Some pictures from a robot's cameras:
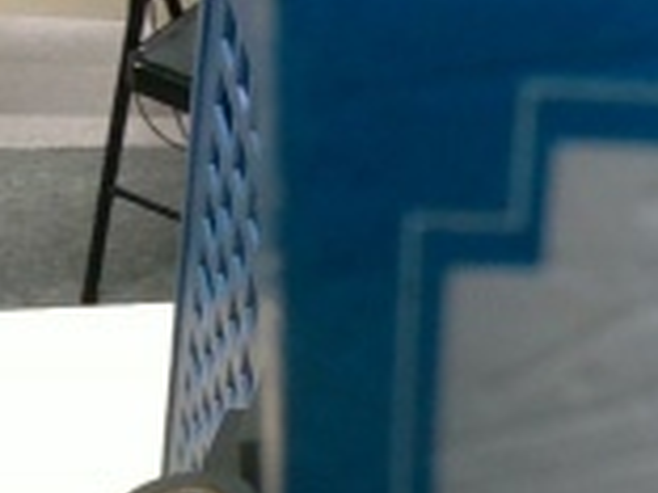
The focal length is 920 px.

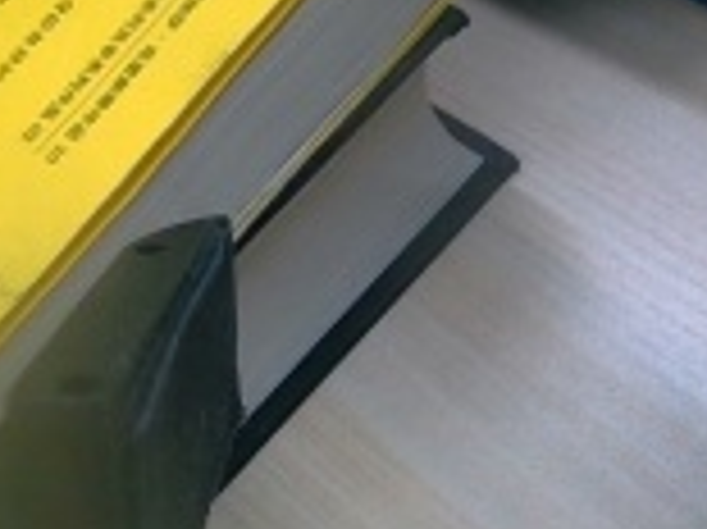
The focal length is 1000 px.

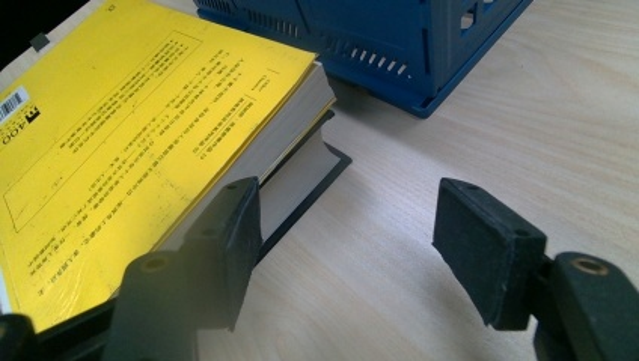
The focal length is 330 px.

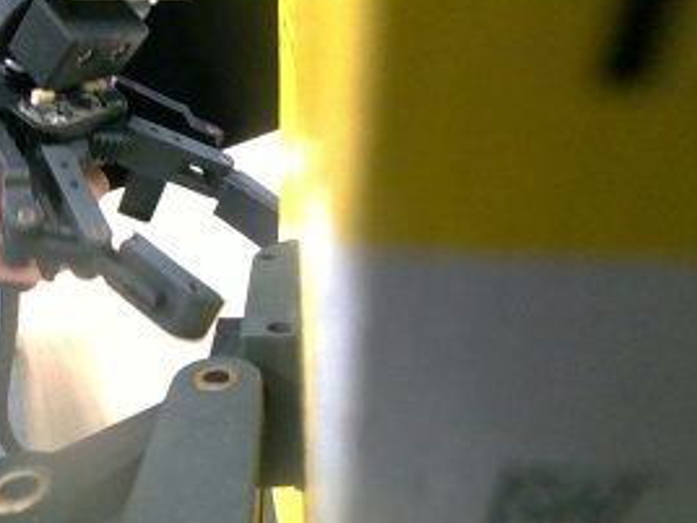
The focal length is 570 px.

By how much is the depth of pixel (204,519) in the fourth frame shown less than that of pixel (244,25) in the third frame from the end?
6 centimetres
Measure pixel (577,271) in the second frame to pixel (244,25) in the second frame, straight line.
roughly 7 centimetres
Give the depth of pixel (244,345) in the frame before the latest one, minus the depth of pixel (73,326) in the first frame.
-34 centimetres
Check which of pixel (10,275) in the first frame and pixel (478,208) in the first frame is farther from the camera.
pixel (10,275) in the first frame
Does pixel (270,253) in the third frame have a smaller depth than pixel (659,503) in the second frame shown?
no
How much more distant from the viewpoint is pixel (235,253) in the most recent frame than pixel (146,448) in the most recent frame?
roughly 34 centimetres
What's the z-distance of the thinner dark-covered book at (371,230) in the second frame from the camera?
roughly 15 centimetres
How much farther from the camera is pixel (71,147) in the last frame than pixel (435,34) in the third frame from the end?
8 centimetres
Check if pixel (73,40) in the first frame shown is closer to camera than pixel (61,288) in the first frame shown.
no
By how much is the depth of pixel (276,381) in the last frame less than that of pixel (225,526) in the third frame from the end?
7 centimetres
